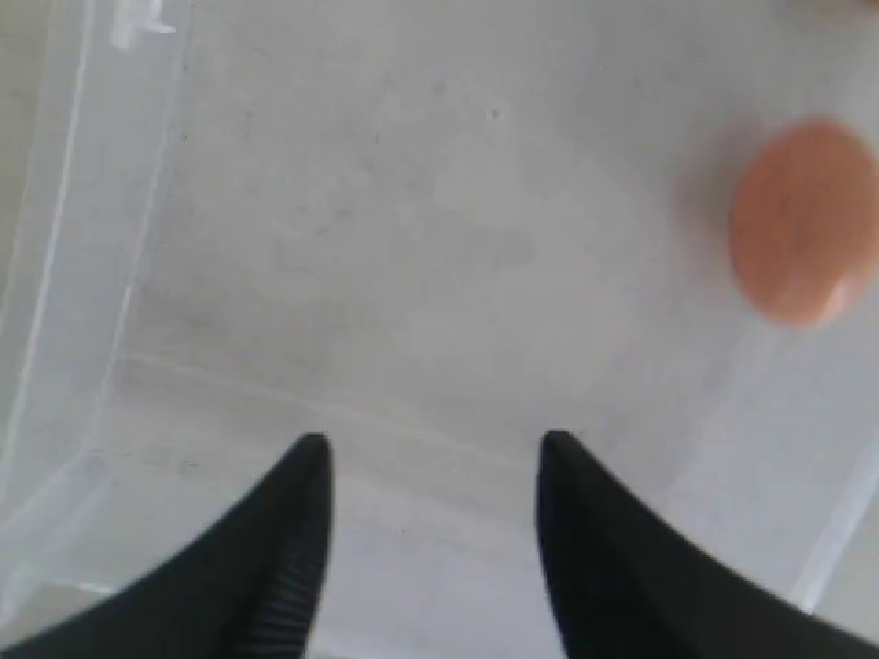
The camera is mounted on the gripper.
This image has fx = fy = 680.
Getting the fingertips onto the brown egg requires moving 11 cm to the right, 2 cm up and 9 cm forward.
